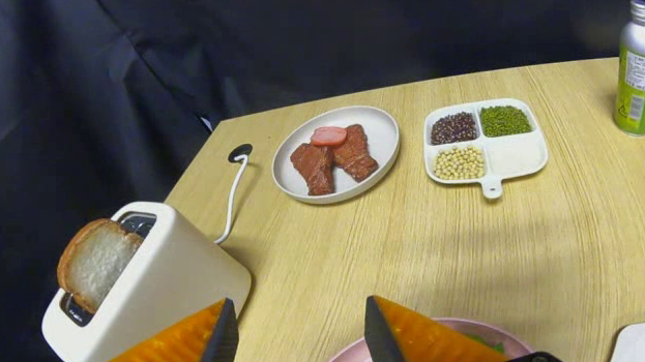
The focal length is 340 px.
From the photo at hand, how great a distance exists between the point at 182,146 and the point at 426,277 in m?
0.898

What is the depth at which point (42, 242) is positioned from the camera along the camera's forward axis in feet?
2.115

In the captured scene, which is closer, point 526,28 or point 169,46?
point 526,28

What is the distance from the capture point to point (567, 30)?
439mm

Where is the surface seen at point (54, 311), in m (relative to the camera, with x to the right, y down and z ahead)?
(-0.259, 0.155, 0.233)

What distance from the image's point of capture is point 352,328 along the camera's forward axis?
313 millimetres

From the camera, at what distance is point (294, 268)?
40.1 centimetres

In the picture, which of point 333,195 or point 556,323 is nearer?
point 556,323

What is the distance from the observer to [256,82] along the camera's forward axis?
881mm

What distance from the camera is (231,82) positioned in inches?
36.07

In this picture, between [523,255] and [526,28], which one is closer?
[523,255]

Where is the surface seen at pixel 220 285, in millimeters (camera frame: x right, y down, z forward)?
(-107, 130, 335)

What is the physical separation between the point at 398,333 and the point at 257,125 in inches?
25.66

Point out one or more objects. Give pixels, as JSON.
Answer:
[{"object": "green bottle", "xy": [641, 73]}, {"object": "white cord", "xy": [233, 187]}]

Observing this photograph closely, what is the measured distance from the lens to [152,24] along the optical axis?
2.500 feet

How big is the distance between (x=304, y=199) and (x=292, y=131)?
0.219 metres

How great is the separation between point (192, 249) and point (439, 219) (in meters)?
0.268

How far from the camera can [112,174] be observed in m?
0.849
